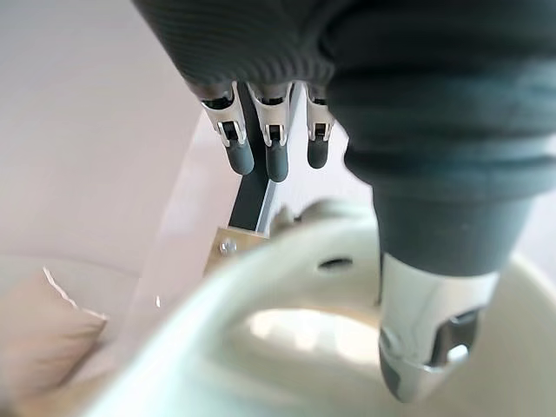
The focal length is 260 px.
The camera sees pixel [400, 279] at a depth of 0.066 m.
The distance from the camera to pixel [385, 347] is 0.086 m.
Measured point to point, pixel [385, 347] and pixel [267, 51] are 0.094 m apart.
The camera depth at pixel [366, 162] is 0.059 m.
In camera coordinates, pixel [500, 327] has a depth of 0.137 m.
The distance from the camera to pixel [329, 272] is 0.138 m.
The picture puts pixel [420, 285] at a depth of 0.064 m.
Pixel [267, 51] is at a depth of 0.064 m.
